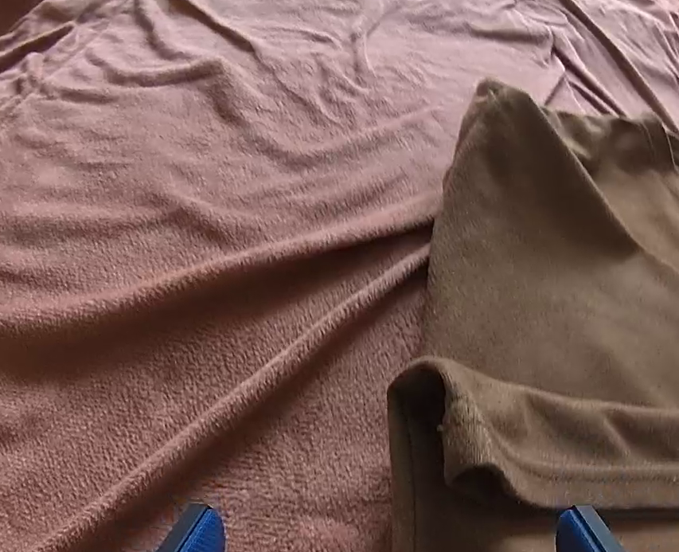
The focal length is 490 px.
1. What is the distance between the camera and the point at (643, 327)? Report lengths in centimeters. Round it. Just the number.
18
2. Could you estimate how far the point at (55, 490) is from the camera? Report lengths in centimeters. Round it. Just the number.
13
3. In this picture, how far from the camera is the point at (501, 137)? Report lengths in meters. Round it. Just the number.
0.21
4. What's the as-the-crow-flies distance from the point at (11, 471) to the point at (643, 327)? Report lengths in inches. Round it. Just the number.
10
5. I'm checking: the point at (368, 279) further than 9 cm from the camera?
Yes
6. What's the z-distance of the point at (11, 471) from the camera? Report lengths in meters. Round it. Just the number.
0.13
